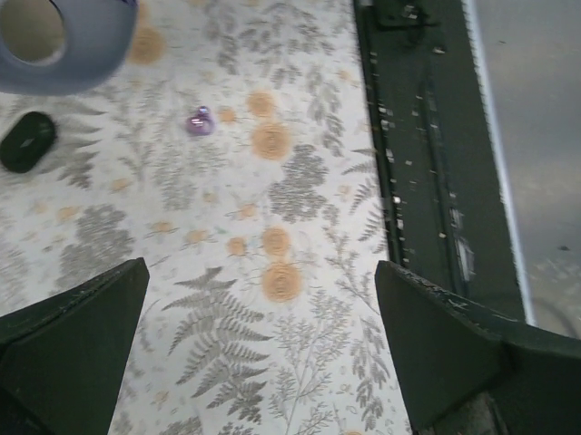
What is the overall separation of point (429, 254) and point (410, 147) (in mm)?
116

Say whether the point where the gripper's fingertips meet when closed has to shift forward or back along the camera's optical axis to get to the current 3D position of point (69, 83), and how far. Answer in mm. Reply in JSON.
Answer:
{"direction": "back", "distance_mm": 50}

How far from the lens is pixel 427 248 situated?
419 mm

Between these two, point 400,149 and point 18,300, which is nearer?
point 18,300

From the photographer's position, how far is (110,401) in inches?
4.44

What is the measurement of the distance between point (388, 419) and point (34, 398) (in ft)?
1.268

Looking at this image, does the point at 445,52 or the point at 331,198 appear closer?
the point at 331,198

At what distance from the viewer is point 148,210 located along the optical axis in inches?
15.20

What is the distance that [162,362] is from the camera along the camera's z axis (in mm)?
368

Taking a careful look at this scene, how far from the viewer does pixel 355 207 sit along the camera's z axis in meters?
0.415

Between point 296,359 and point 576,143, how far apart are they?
0.393 meters

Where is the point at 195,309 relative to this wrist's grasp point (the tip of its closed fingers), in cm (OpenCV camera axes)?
(-8.2, 7.1, 23.1)

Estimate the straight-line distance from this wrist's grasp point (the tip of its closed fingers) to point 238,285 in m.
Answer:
0.248

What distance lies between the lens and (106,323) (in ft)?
0.355

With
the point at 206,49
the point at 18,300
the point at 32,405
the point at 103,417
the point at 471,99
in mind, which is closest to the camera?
the point at 32,405

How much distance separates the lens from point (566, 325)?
16.78 inches

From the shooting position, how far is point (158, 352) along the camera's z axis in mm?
369

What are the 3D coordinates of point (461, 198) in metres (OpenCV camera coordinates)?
(0.183, -0.021, 0.429)

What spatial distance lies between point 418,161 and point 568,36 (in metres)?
0.244

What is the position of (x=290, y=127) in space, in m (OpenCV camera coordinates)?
(0.000, -0.096, 0.418)

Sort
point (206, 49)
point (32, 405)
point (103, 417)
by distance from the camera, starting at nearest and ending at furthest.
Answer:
point (32, 405), point (103, 417), point (206, 49)

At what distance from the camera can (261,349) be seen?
38.3 centimetres

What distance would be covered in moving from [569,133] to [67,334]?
53.5 cm

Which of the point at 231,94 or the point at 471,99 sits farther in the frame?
the point at 471,99

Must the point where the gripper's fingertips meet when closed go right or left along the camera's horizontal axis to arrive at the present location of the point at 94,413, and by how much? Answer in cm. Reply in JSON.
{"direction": "left", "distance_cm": 4.1}

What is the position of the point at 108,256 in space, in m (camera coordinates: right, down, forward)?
(-0.181, 0.038, 0.375)

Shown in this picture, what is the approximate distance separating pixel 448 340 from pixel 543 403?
0.031m
